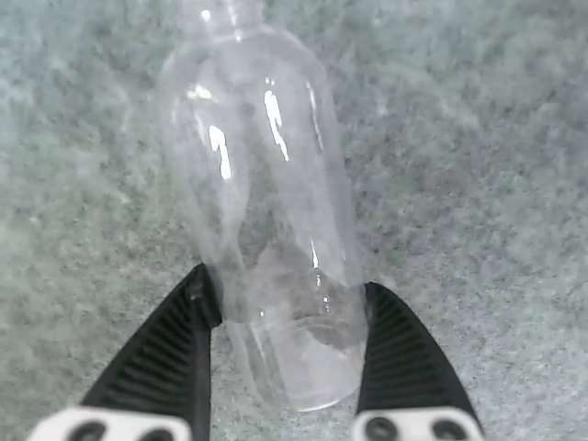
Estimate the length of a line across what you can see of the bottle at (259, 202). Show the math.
True size ≈ 4.8 cm
Opposite edges: (189, 215), (347, 187)
Size in the image = √((347 − 189)² + (215 − 187)²) = 160 px
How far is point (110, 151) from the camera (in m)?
0.121
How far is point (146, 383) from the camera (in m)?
0.087
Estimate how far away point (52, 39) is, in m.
0.109
